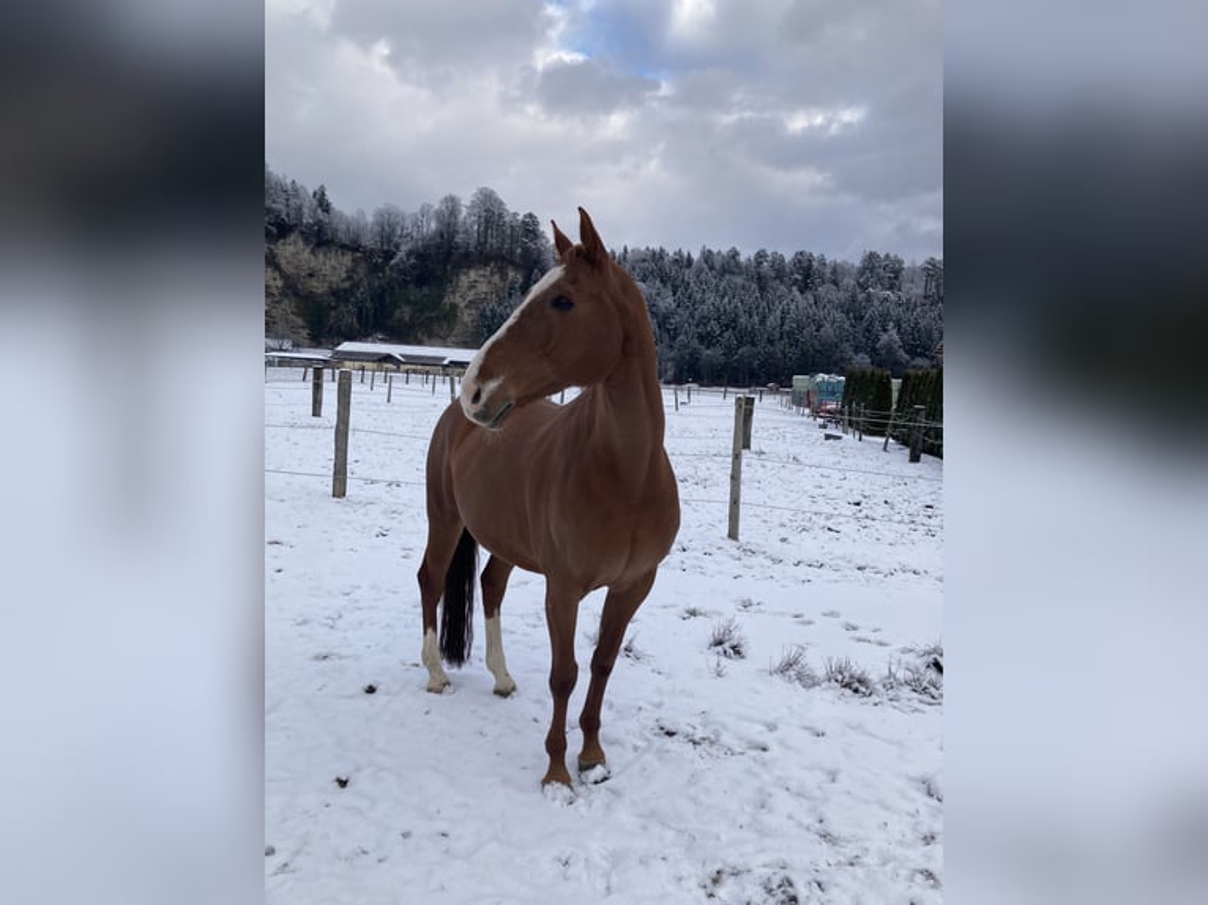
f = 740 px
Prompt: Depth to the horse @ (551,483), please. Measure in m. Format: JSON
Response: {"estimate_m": 2.90}

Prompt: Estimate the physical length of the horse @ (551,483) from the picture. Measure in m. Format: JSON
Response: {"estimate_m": 2.15}

